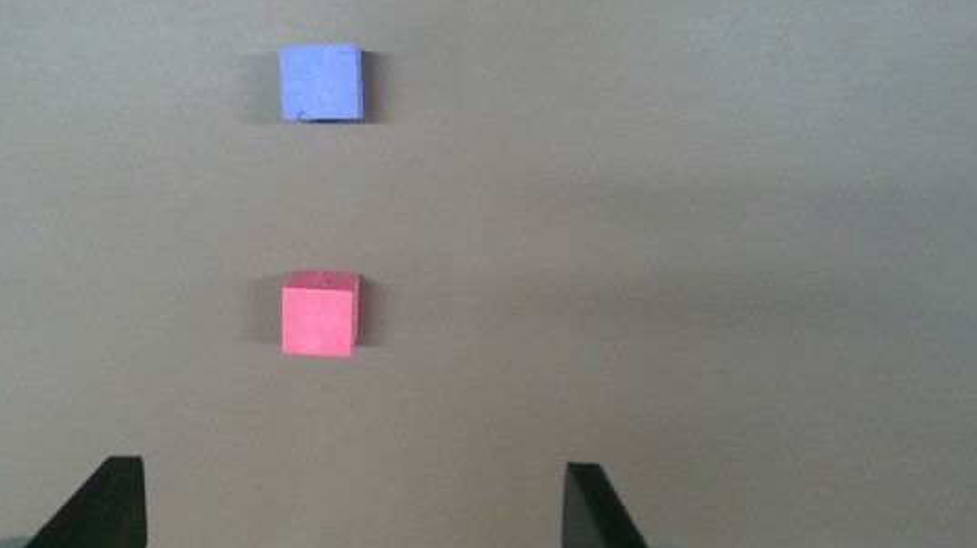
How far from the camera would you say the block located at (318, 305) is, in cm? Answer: About 60.2cm
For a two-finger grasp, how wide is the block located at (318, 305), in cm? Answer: About 6.3cm
